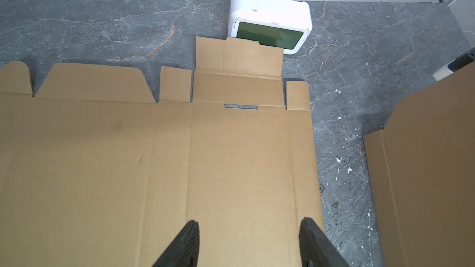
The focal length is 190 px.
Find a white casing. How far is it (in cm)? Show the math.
Location: (253, 8)
Edge pixels: (230, 14), (310, 31)
Apparent size = sqrt((310 - 230)^2 + (31 - 14)^2) = 82 px
Real size: about 13.3 cm
Distance from the camera = focal length * real size / apparent size = 190 * 13.3 / 82 = 30.8 cm
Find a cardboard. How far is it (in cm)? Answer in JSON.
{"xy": [445, 152], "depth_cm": 21.7}
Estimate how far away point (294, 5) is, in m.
0.308
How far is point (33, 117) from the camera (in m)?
0.254
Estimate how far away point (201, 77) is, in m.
0.321
